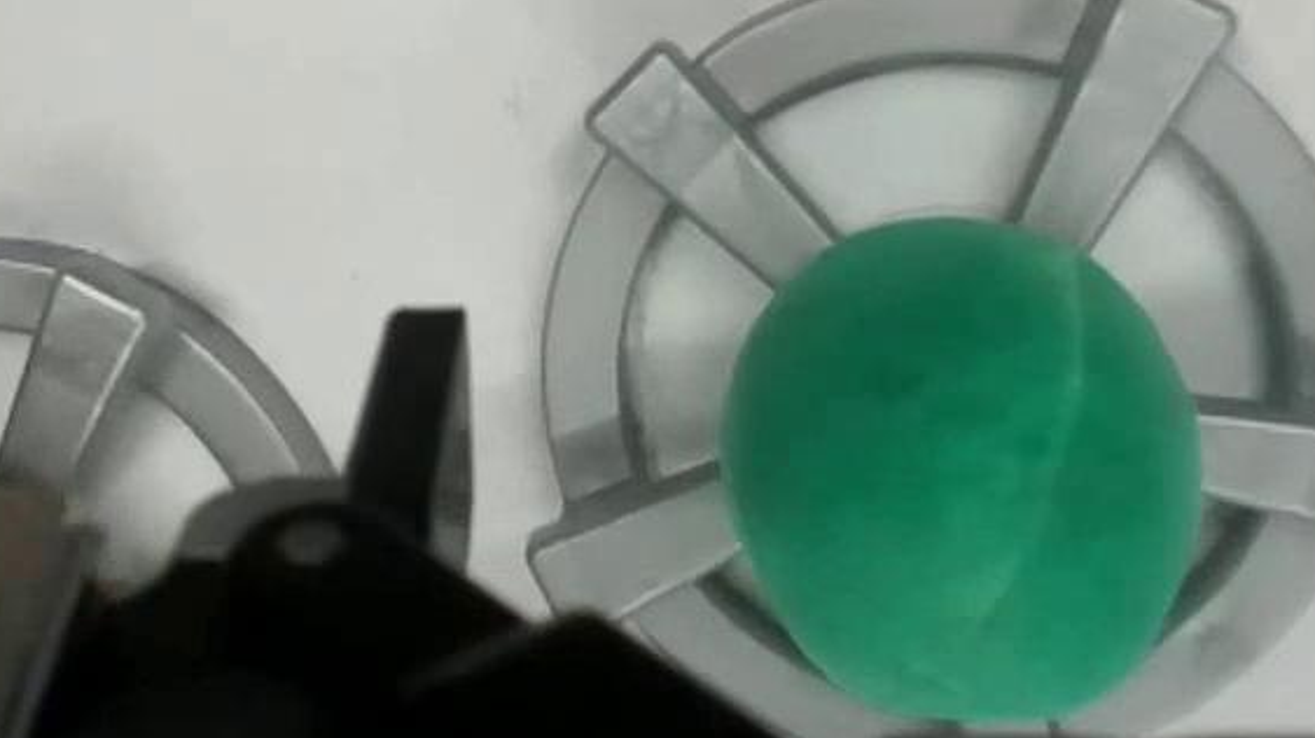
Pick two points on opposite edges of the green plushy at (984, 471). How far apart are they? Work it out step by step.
Real span ~ 6.6 cm
Endpoints: (720, 471), (1204, 471)
Span in pixels = 1204 - 720 = 484 px
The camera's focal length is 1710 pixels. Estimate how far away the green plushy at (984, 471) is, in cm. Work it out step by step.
Distance = focal length * real span / span in pixels = 1710 * 6.6 / 484 = 23.3 cm
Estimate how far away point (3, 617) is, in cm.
10.2
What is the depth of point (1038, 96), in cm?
28.4
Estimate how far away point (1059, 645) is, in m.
0.220
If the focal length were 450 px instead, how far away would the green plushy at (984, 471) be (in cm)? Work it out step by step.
Distance = focal length * real span / span in pixels = 450 * 6.6 / 484 = 6.1 cm
